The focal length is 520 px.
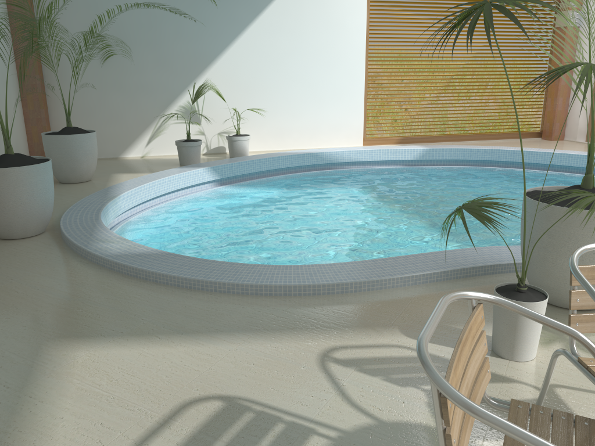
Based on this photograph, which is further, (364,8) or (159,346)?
(364,8)

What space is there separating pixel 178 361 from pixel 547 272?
213 cm

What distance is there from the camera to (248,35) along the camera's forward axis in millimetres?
8707

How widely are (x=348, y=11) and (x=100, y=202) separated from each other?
585 cm

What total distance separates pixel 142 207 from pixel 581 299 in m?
5.43

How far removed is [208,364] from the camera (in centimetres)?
251

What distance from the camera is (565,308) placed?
308cm

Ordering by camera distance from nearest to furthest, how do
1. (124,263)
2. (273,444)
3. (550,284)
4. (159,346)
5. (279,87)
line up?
(273,444)
(159,346)
(550,284)
(124,263)
(279,87)

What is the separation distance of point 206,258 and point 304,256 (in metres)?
0.90

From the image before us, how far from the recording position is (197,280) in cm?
336

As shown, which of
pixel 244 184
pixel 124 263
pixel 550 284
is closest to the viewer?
pixel 550 284

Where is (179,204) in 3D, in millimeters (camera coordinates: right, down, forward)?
(-1528, -237, 6659)

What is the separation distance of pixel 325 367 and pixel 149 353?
900mm

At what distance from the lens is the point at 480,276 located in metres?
3.57

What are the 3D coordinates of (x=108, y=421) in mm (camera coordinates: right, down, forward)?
(-770, 813, 2106)

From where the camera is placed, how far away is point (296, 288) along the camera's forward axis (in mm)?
3266

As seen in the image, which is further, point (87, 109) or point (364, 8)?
point (364, 8)

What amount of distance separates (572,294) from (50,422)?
2.11 m

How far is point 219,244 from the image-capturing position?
201 inches

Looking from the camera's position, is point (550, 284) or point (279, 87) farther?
point (279, 87)

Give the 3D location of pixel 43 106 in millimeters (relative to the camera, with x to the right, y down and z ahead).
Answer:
(-3889, -1782, 7883)

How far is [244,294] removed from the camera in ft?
10.8

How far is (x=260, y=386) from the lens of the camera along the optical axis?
7.67 ft
